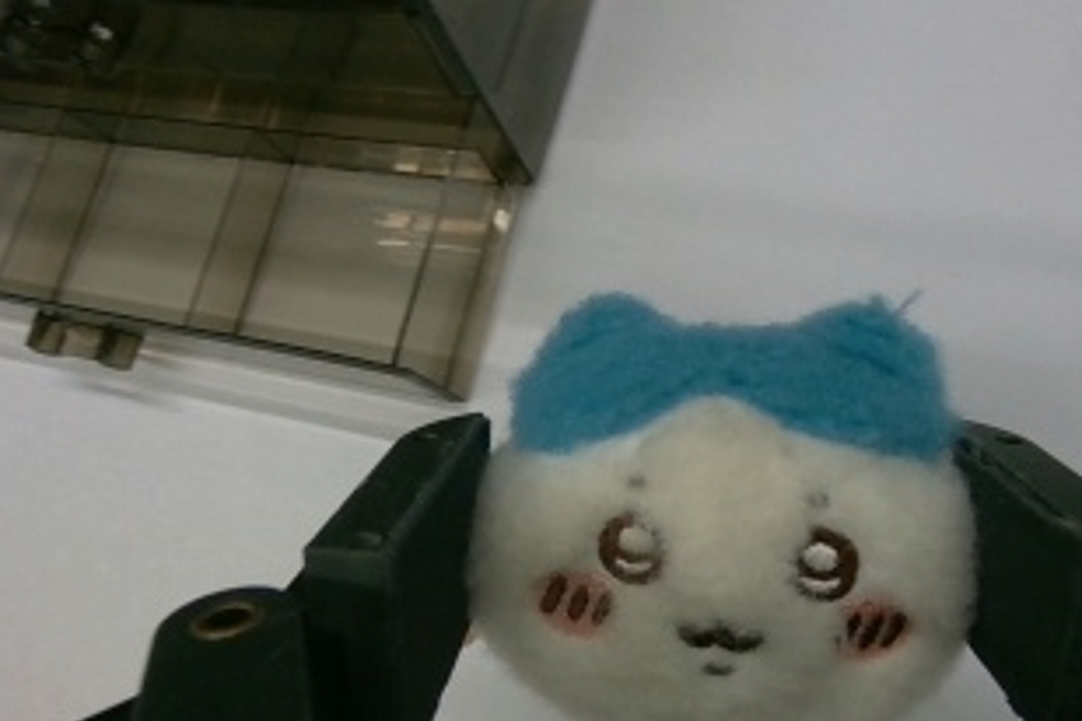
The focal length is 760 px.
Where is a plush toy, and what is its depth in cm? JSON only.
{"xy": [723, 558], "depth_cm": 6.6}
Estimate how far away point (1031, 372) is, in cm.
17.8
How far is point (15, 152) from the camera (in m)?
0.26
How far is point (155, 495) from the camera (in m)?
0.22
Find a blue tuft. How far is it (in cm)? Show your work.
Location: (838, 376)
Endpoints: (523, 373), (940, 377)
Size in the image = sqrt((940 - 523)^2 + (377 - 373)^2) = 417 px
Actual size ≈ 4.1 cm
Depth = focal length * actual size / size in the image = 760 * 4.1 / 417 = 7.5 cm
